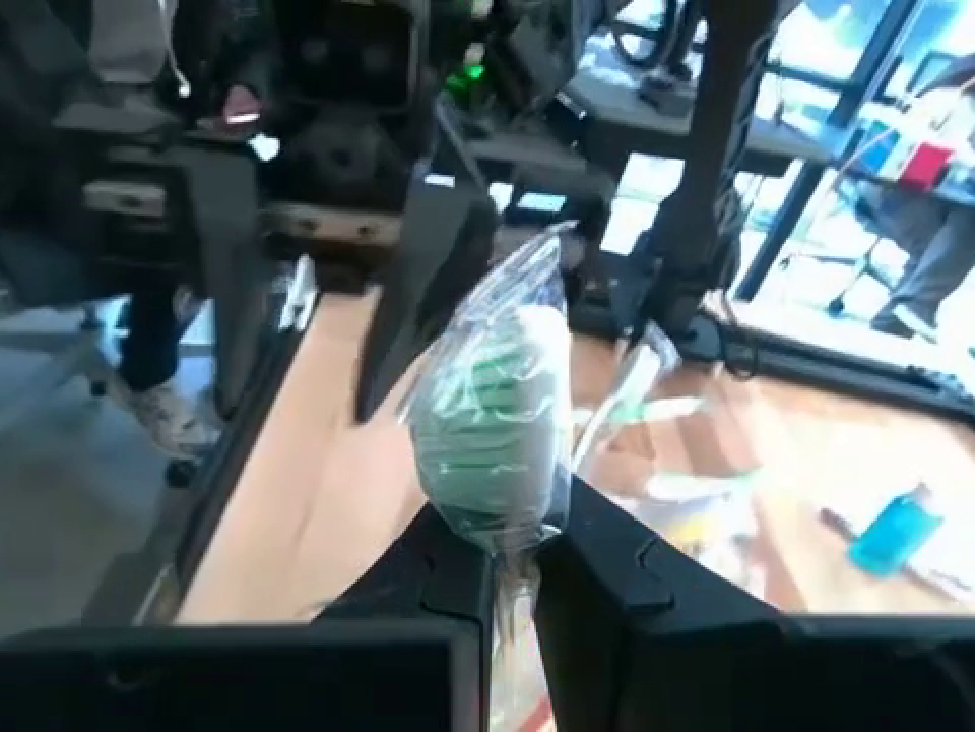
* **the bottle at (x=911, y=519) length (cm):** 7.7
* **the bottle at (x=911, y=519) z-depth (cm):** 47.0
